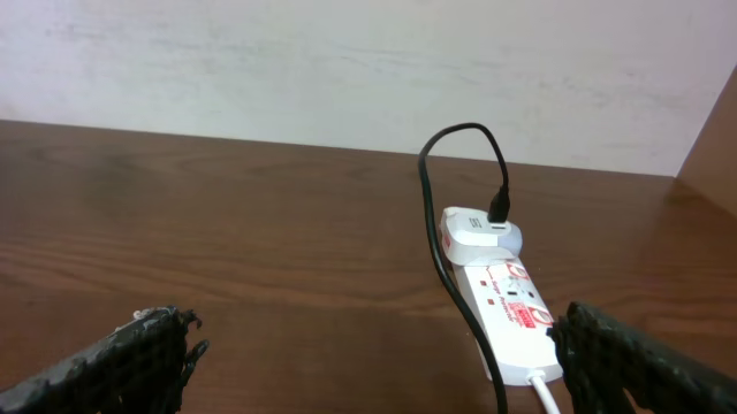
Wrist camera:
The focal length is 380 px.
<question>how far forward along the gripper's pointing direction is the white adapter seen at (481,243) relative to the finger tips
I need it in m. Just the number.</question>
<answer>0.224</answer>
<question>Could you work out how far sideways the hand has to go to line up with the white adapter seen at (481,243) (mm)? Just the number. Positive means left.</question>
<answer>-105</answer>
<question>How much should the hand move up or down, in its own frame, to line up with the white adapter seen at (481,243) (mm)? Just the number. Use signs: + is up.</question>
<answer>-102</answer>
